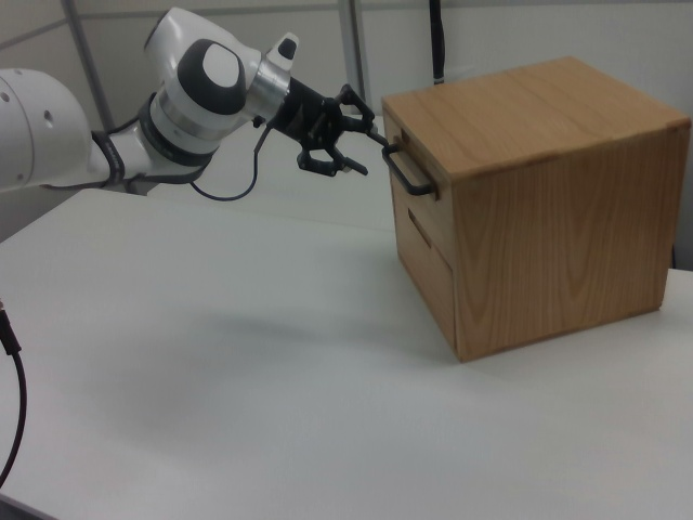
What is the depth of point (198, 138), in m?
0.802
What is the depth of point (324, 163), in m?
0.995
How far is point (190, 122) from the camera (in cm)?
78.2
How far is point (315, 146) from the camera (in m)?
0.957
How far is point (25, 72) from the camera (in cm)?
60.8
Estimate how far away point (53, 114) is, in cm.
60.1
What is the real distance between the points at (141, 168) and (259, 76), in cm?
19.5
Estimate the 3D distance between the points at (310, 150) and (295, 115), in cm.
7.3
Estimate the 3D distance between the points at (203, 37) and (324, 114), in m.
0.198
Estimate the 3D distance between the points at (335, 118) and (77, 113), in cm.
39.8
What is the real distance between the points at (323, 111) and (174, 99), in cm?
23.2
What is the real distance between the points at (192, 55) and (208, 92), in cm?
5.7
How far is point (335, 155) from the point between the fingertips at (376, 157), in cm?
7.0
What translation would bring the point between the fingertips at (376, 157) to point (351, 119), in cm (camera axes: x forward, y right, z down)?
-4.1, -3.8, -4.9
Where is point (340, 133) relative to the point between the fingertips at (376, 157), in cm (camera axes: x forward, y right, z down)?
-4.4, -5.4, -2.8
